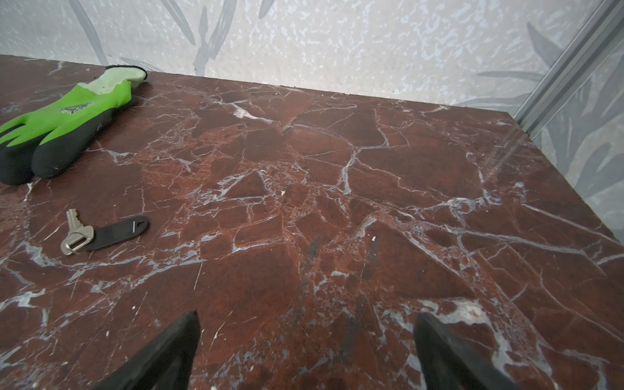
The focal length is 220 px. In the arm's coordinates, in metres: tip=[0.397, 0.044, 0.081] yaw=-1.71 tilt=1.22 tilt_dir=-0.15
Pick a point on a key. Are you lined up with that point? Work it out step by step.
Key: pixel (81, 234)
Where the gripper would land if it went straight down: (297, 356)
Error right in the picture ≈ -0.191 m
Error up in the picture ≈ 0.082 m
Picture right, in the arm's axes = (cos(yaw), sin(yaw)) = (cos(-1.71), sin(-1.71)) = (-0.139, -0.990)
Picture up, in the arm's axes = (-sin(yaw), cos(yaw)) = (0.990, -0.139)
Move = error right * picture right + error up * picture up = -0.191 * (-0.139, -0.990) + 0.082 * (0.990, -0.139) = (0.108, 0.178) m
New position = tip + move = (0.397, 0.044) + (0.108, 0.178) = (0.505, 0.222) m
Distance to move = sqrt(0.108^2 + 0.178^2) = 0.208 m
Lined up (within 0.02 m)? 0.208 >= 0.02, so no
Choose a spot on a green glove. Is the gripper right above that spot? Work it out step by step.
Green glove: pixel (46, 137)
Where the gripper would land if it went straight down: (297, 356)
Error right in the picture ≈ -0.279 m
Error up in the picture ≈ 0.184 m
Picture right, in the arm's axes = (cos(yaw), sin(yaw)) = (cos(-1.71), sin(-1.71)) = (-0.139, -0.990)
Picture up, in the arm's axes = (-sin(yaw), cos(yaw)) = (0.990, -0.139)
Move = error right * picture right + error up * picture up = -0.279 * (-0.139, -0.990) + 0.184 * (0.990, -0.139) = (0.221, 0.251) m
New position = tip + move = (0.397, 0.044) + (0.221, 0.251) = (0.618, 0.295) m
Distance to move = sqrt(0.221^2 + 0.251^2) = 0.334 m
Lined up (within 0.02 m)? 0.334 >= 0.02, so no
